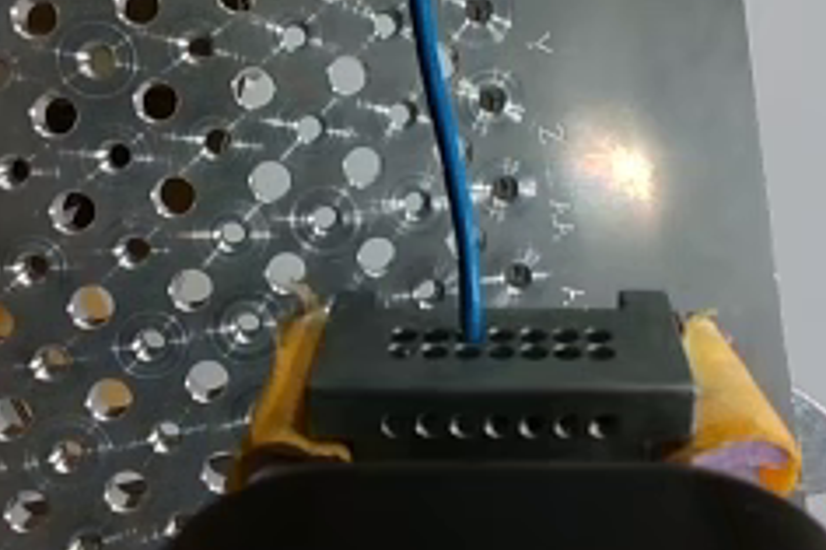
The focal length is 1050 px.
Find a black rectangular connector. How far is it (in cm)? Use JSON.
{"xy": [575, 390], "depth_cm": 10.5}
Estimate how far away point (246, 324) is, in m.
0.225
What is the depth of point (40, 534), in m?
0.220
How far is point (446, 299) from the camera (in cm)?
23.2
